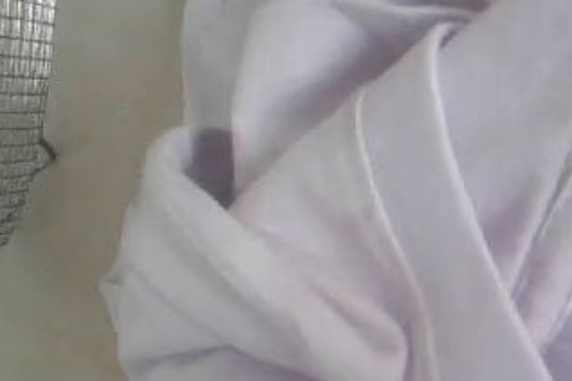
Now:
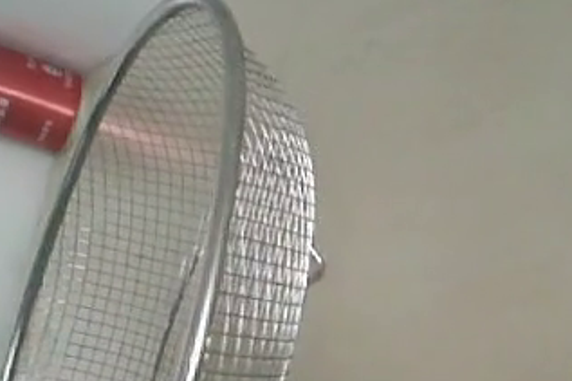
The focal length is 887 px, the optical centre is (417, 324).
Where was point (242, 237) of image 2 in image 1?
out of view
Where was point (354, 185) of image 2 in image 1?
out of view
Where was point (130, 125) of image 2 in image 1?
out of view
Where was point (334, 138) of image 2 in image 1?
out of view
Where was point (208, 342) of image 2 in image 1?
out of view
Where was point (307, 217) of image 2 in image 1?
out of view
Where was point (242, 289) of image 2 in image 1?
out of view
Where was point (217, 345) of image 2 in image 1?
out of view
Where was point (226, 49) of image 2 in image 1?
out of view
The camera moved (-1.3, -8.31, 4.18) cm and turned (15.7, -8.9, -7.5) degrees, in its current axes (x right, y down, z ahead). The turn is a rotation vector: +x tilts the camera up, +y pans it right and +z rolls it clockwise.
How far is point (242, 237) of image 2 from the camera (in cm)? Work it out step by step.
Same point in image 1: out of view, so can't triangulate
Depth ≈ 30.4 cm
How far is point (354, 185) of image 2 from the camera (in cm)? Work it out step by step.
Same point in image 1: out of view, so can't triangulate
Depth ≈ 34.7 cm
